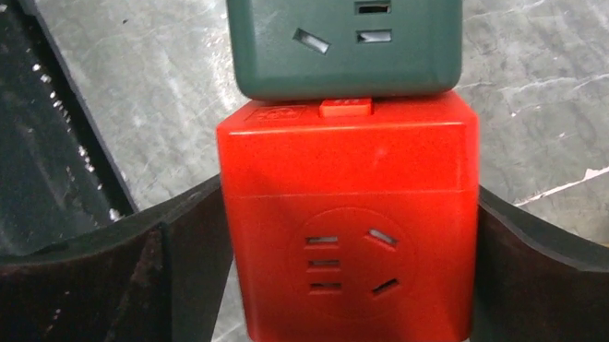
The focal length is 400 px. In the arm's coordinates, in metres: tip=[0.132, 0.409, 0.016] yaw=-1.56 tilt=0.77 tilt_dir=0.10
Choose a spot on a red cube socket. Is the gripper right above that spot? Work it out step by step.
Red cube socket: at (349, 171)
Spot straight below the gripper: (342, 178)
Offset right in the picture ≈ 0.009 m
Offset up in the picture ≈ 0.016 m
Picture right, in the arm's axes = (cos(yaw), sin(yaw)) = (cos(-1.56), sin(-1.56)) = (0.011, -1.000)
Picture up, in the arm's axes = (-sin(yaw), cos(yaw)) = (1.000, 0.011)
Move = offset right × picture right + offset up × picture up = 0.009 × (0.011, -1.000) + 0.016 × (1.000, 0.011) = (0.016, -0.009) m
Goal = tip + move = (0.132, 0.409) + (0.016, -0.009) = (0.148, 0.400) m
Length of the move = √(0.016² + (-0.009)²) = 0.018 m
Lined up (within 0.02 m)? 0.018 < 0.02, so yes
